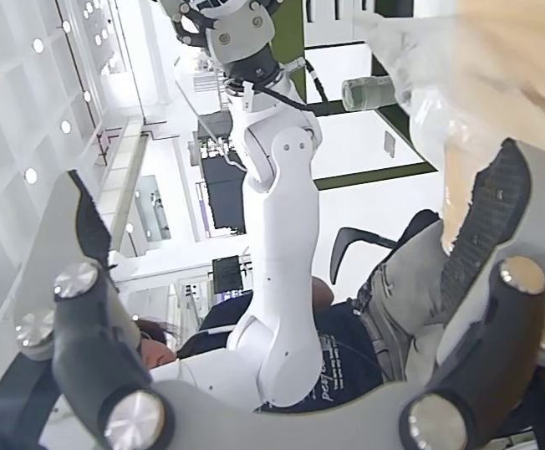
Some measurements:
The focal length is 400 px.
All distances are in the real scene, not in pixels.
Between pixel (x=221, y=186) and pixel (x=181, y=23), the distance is 217 inches.
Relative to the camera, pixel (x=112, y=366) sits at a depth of 3 inches.
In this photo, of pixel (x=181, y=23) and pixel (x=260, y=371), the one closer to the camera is pixel (x=181, y=23).
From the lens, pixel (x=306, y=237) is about 20 inches away.
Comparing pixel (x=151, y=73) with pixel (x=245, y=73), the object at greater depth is pixel (x=151, y=73).
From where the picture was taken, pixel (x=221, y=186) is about 229 inches away.
